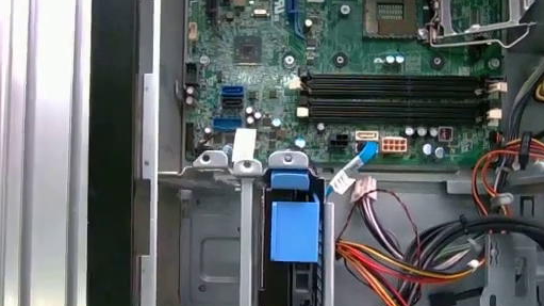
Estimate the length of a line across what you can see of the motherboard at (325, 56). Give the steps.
Actual span ≈ 24.3 cm
Edge pixels: (186, 56), (501, 56)
Span in the image = 501 − 186 = 315 px
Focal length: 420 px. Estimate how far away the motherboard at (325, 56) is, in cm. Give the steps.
Depth = focal length × actual span / span in the image = 420 × 24.3 / 315 = 32.4 cm
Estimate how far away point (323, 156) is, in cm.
32.4
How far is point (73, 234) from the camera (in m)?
0.347
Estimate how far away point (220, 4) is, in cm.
32.5
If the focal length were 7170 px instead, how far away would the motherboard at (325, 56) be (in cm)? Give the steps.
Depth = focal length × actual span / span in the image = 7170 × 24.3 / 315 = 553.1 cm
